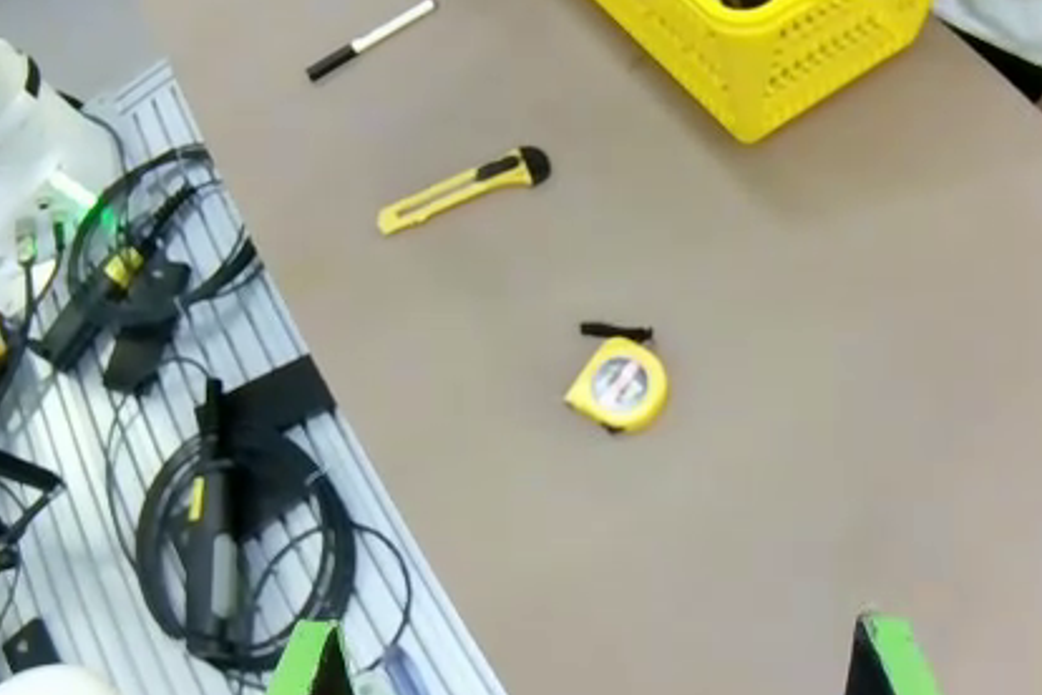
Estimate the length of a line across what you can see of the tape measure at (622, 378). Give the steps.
Real size ≈ 5.9 cm
Edge pixels: (585, 370), (669, 389)
Size in the image = sqrt((669 - 585)^2 + (389 - 370)^2) = 86 px
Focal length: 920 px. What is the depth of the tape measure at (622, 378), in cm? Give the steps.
Distance = focal length * real size / size in the image = 920 * 5.9 / 86 = 63.1 cm
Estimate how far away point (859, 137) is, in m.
0.687
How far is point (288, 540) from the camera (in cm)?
78.7
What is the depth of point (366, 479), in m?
0.791
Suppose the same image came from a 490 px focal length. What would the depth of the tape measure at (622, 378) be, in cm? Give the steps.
Distance = focal length * real size / size in the image = 490 * 5.9 / 86 = 33.6 cm
